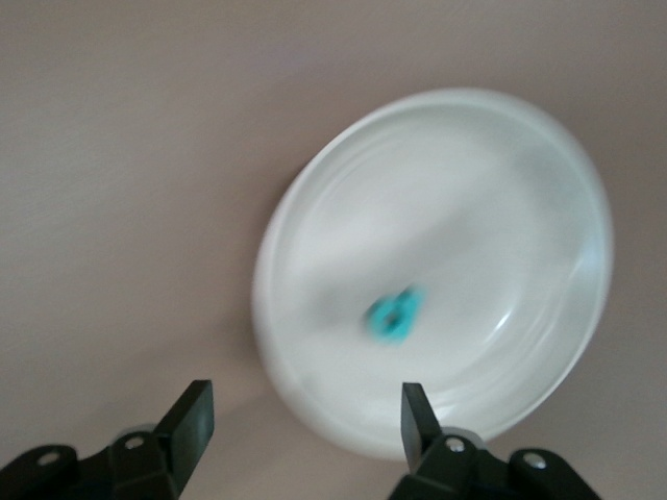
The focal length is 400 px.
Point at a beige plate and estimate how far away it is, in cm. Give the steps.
Position in the image: (438, 188)
Edge pixels: (294, 414), (571, 137)
Size in pixels = √((571 − 294)² + (414 − 137)²) = 392 px
True size ≈ 23.3 cm
Distance from the camera = focal length × true size ÷ size in pixels = 400 × 23.3 ÷ 392 = 23.8 cm
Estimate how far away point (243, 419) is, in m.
0.237
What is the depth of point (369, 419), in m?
0.234
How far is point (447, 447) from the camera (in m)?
0.108
